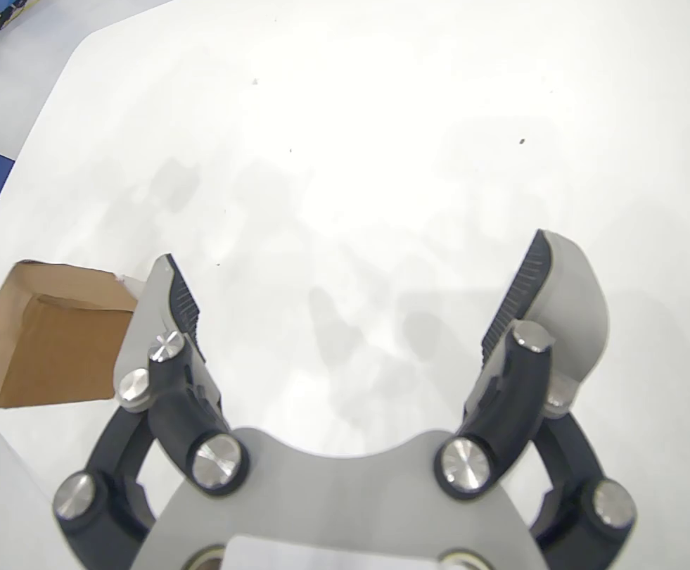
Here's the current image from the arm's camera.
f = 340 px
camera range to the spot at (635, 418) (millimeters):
149
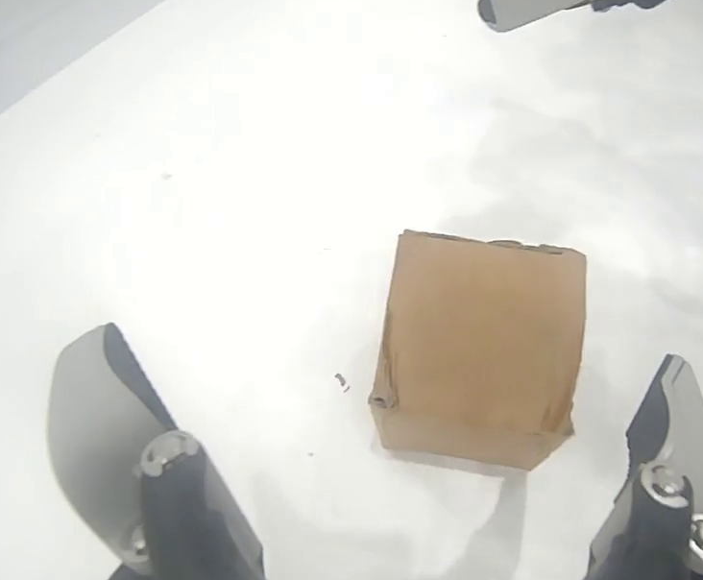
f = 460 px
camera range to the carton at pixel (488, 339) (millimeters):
165
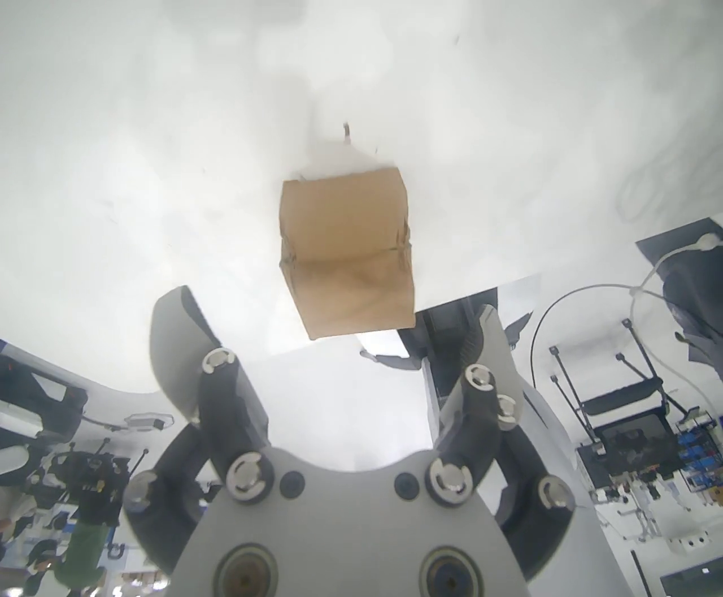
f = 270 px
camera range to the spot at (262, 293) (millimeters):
274
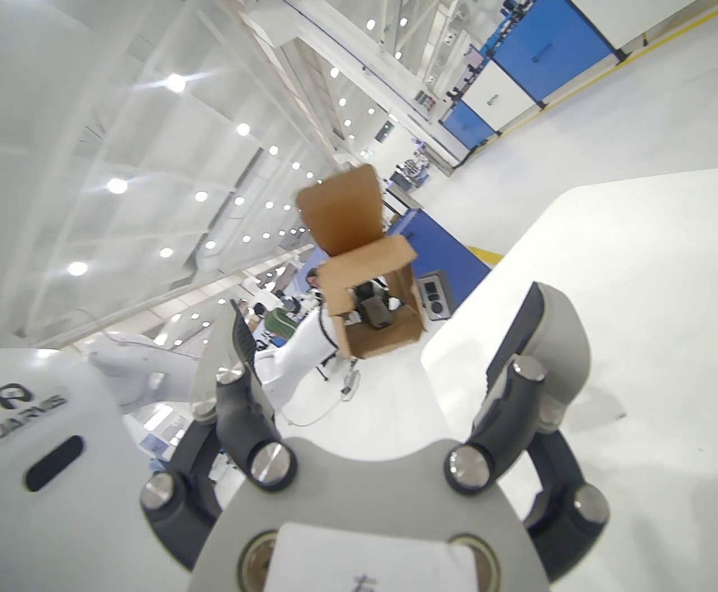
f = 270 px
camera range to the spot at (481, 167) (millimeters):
4813
